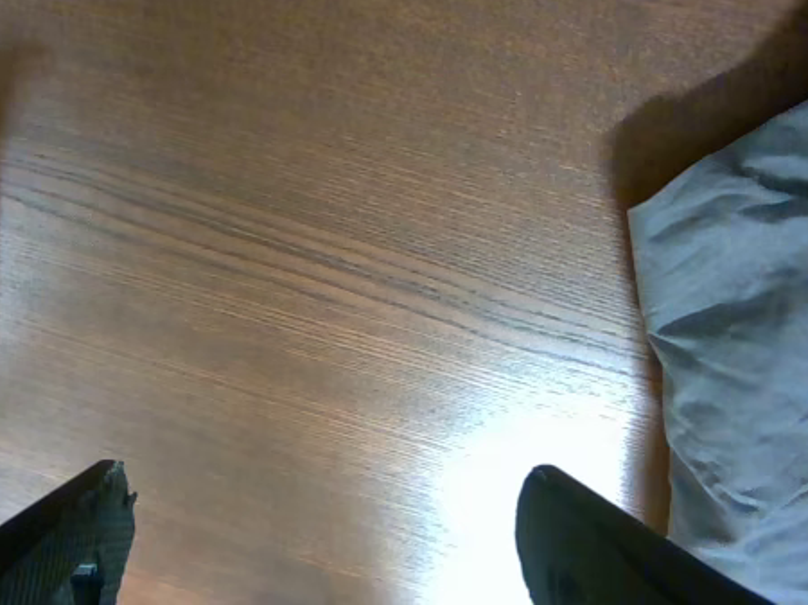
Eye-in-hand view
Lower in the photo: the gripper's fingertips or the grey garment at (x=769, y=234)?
the gripper's fingertips

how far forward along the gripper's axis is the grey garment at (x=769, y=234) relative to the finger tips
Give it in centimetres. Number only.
15.1

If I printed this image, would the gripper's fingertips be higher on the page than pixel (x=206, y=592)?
yes

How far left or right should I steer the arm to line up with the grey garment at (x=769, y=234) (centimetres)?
right by 18.1

